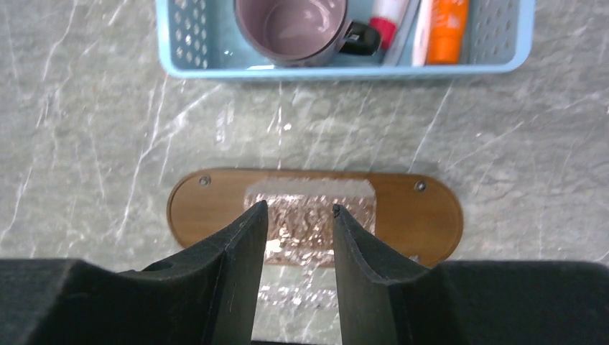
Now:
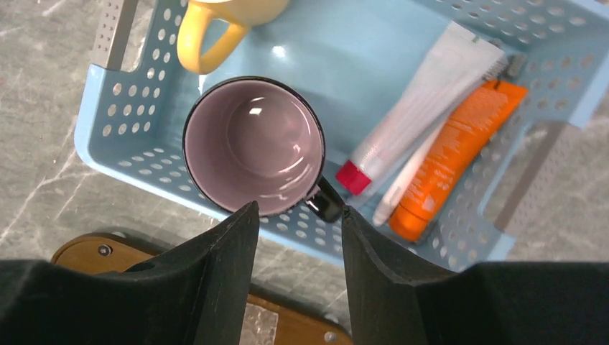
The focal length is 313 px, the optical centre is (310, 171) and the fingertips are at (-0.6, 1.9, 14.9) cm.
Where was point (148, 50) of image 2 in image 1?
out of view
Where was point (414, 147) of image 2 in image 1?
out of view
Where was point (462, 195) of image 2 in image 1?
[480, 5]
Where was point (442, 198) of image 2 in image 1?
[464, 12]
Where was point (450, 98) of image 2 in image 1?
out of view
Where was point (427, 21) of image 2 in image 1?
out of view
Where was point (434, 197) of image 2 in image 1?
[456, 13]
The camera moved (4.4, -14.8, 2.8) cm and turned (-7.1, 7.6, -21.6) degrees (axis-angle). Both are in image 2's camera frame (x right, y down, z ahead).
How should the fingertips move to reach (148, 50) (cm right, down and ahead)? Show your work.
Match in image 1: out of view, so can't triangulate
Estimated depth ≈ 22.1 cm
Right of the camera ≈ -11.6 cm
Down from the camera ≈ -8.6 cm
Offset = (right, down, depth) − fingertips = (-11.6, -8.6, 22.1) − (-0.6, 1.9, 14.9) = (-11.0, -10.5, 7.2) cm
Between the fingers? no
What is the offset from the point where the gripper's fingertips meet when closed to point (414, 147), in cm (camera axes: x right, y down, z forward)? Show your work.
Match in image 1: out of view, so can't triangulate
Estimated depth ≈ 26.2 cm
Right of the camera = (x − centre x) × depth ÷ focal length = (414 − 310) × 26.2 ÷ 313 = 8.7 cm
Down from the camera = (y − centre y) × depth ÷ focal length = (147 − 171) × 26.2 ÷ 313 = -2.0 cm
Offset = (right, down, depth) − fingertips = (8.7, -2.0, 26.2) − (-0.6, 1.9, 14.9) = (9.3, -3.9, 11.3) cm
Between the fingers? no
